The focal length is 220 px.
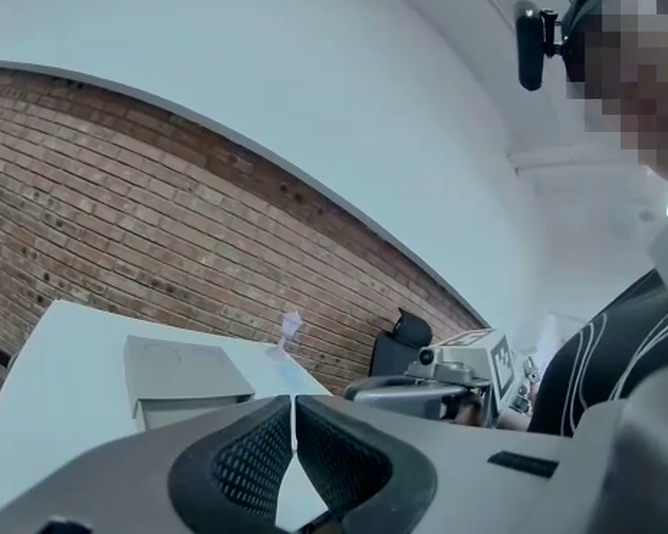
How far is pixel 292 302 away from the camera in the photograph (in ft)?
3.183

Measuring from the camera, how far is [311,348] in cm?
104.7

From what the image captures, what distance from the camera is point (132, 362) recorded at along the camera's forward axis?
24.8 centimetres

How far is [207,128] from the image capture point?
70.7 centimetres

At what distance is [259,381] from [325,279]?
0.606m

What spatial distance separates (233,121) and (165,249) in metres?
0.543

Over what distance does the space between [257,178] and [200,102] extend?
365 millimetres

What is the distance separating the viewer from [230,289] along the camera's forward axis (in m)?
0.825

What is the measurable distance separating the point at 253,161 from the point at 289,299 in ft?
2.037

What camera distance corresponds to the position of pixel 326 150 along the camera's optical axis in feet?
2.727

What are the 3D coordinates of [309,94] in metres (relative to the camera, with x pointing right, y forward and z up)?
(-0.067, 0.761, 0.698)

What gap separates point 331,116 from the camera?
2.691 ft

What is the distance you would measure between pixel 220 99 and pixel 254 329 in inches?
36.83

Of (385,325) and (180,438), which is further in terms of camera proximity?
(385,325)

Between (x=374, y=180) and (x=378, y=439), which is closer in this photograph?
(x=378, y=439)

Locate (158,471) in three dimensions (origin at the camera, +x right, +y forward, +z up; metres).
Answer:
(-0.044, 0.030, -0.055)

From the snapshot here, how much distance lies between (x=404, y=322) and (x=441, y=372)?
3.017 ft

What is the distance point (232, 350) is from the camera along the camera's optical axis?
592 mm

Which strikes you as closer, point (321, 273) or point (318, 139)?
point (318, 139)

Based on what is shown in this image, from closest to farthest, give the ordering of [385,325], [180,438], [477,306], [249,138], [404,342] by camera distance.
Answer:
[180,438]
[249,138]
[404,342]
[385,325]
[477,306]

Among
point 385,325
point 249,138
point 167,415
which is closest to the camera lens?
point 167,415

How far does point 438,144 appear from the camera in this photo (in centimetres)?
115.3

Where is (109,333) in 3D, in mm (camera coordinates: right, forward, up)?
(-503, 314, -143)
